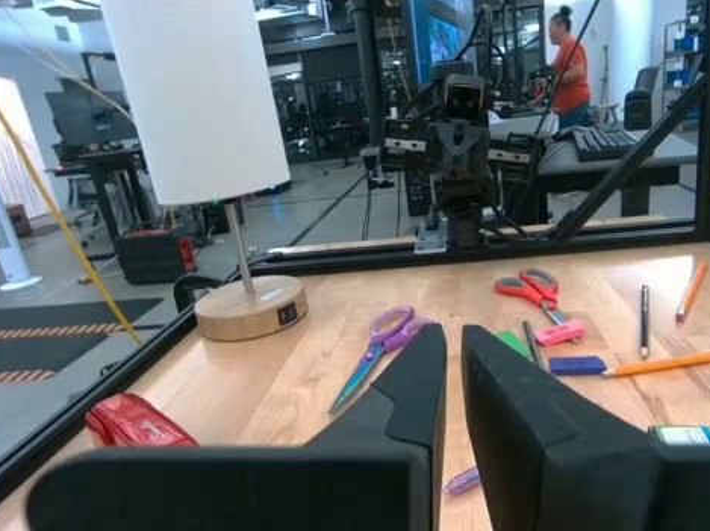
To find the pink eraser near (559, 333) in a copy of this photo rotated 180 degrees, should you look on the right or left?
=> Left.
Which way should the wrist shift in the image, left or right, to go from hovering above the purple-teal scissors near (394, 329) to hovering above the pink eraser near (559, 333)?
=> Right.
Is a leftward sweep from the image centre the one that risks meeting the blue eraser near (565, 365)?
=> No.
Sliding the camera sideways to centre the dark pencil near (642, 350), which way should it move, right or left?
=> Right.
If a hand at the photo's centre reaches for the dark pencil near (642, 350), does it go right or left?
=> Right.
